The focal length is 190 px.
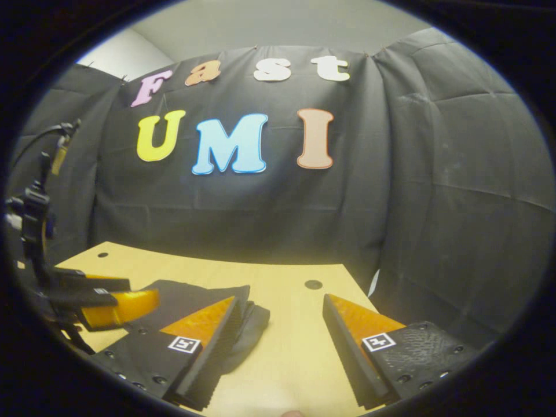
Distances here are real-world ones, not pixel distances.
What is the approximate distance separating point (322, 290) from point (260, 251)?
384 millimetres

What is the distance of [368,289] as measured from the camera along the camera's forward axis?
2.576 ft

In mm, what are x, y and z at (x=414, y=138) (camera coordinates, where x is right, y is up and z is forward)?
(528, 316, 530)

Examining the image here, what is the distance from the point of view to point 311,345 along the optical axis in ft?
0.853

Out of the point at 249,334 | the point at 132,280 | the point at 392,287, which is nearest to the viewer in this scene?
the point at 249,334

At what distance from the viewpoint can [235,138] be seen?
751 millimetres

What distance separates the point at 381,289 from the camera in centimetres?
65.5

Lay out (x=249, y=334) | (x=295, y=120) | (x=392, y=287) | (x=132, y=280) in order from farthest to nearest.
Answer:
(x=295, y=120)
(x=392, y=287)
(x=132, y=280)
(x=249, y=334)

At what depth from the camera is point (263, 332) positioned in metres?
0.303

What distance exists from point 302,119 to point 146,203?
90.1 cm

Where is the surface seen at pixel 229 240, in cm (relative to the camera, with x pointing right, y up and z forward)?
(-21.6, -16.1, 79.3)

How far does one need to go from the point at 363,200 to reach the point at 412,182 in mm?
234

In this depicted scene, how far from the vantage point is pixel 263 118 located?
0.734 metres

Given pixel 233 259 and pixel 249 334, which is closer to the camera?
pixel 249 334

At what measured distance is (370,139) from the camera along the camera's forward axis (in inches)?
27.09

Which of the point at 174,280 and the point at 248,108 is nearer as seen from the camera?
the point at 174,280

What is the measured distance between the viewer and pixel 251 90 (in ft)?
2.409

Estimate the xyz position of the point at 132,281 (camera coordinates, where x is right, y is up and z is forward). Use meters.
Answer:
(-0.475, -0.261, 0.417)

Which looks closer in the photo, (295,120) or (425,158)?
(425,158)

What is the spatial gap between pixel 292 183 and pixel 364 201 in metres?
0.320

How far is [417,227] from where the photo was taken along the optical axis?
527 millimetres

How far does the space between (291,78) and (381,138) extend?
553 millimetres

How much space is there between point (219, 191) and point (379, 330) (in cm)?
78.5
